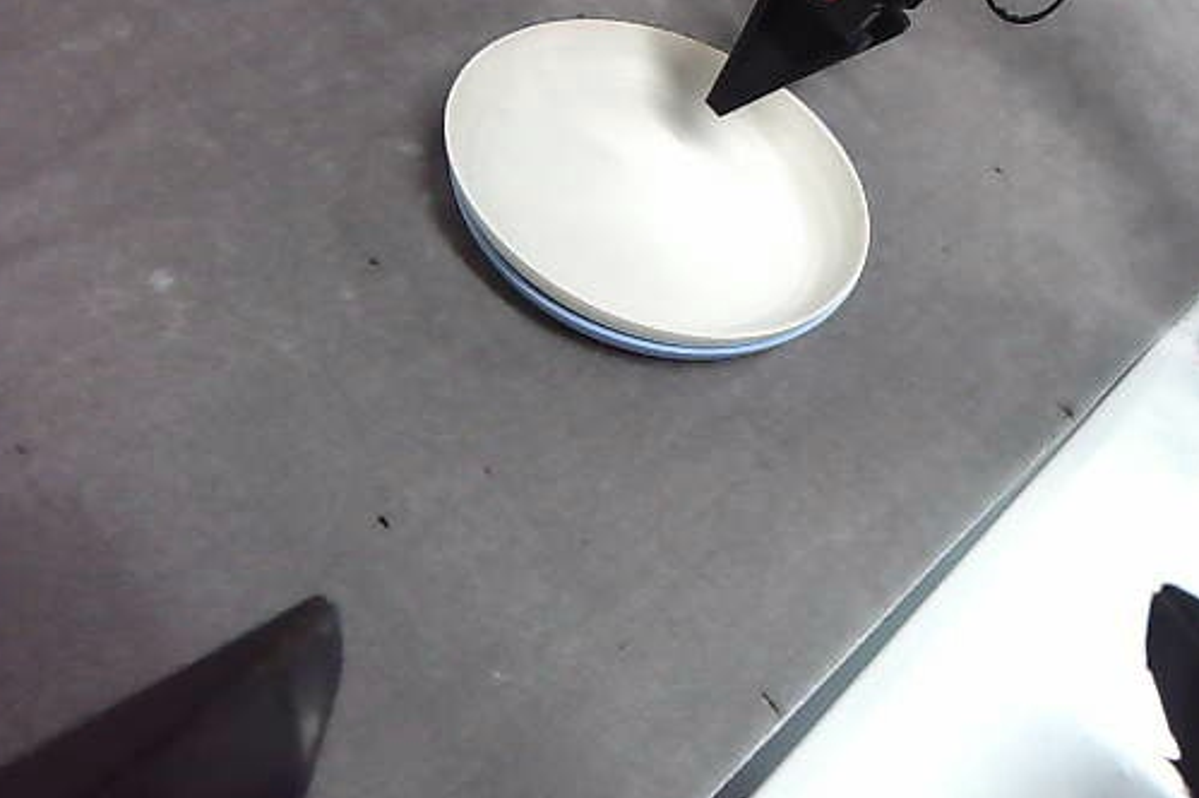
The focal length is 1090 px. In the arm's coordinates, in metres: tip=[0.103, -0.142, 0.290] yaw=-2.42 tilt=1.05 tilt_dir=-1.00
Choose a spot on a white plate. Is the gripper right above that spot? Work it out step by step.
White plate: at (678, 224)
Going straight down, the gripper lands: below the picture
Error right in the picture ~ 0.030 m
Error up in the picture ~ 0.321 m
Picture right, in the arm's axes = (cos(yaw), sin(yaw)) = (cos(-2.42), sin(-2.42)) = (-0.751, -0.661)
Picture up, in the arm's axes = (-sin(yaw), cos(yaw)) = (0.661, -0.751)
Move = error right * picture right + error up * picture up = 0.030 * (-0.751, -0.661) + 0.321 * (0.661, -0.751) = (0.190, -0.261) m
Goal = tip + move = (0.103, -0.142) + (0.190, -0.261) = (0.293, -0.403) m
Distance to move = sqrt(0.190**2 + (-0.261)**2) = 0.323 m
Lined up (within 0.02 m)? 0.323 >= 0.02, so no
